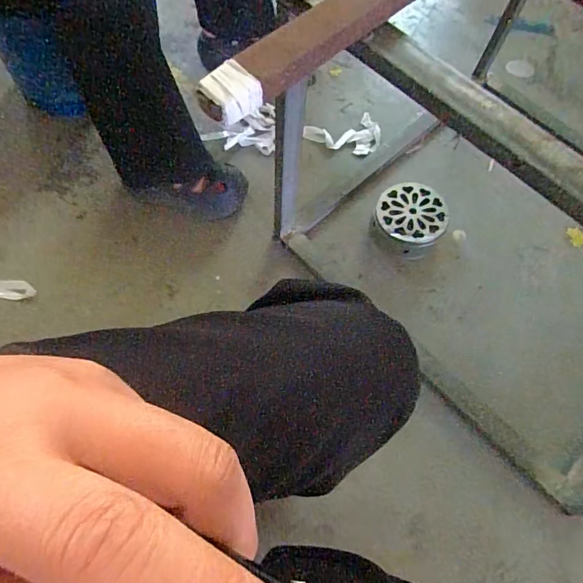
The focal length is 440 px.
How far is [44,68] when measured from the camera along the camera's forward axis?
2.551ft

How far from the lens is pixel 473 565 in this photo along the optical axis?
0.67 m

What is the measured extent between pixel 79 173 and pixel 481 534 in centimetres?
99.8

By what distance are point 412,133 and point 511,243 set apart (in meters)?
0.32

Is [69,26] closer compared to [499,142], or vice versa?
[499,142]

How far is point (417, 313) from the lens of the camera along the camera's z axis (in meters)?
0.82

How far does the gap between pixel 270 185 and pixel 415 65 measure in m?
0.56

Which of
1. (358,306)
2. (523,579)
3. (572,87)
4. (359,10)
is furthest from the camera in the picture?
(572,87)

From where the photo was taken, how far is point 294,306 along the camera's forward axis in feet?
1.19

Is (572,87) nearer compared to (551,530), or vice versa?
(551,530)

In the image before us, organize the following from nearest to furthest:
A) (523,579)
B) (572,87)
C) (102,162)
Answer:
(523,579) < (102,162) < (572,87)

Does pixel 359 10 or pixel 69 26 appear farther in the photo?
pixel 69 26

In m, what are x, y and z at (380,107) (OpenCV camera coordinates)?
(0.203, -0.421, 1.009)

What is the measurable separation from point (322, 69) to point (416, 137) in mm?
285

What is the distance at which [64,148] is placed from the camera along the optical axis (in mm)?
926

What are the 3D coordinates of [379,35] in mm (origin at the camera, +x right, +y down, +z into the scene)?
(79, -232, 400)

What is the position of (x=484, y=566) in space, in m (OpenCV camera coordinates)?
(0.291, 0.414, 0.667)

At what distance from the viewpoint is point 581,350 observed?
2.599 feet

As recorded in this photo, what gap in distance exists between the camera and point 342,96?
1.02 m

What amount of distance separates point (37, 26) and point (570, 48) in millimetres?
1209

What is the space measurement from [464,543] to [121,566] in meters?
0.75

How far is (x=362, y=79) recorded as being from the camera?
103.2 cm

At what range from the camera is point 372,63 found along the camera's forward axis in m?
0.41
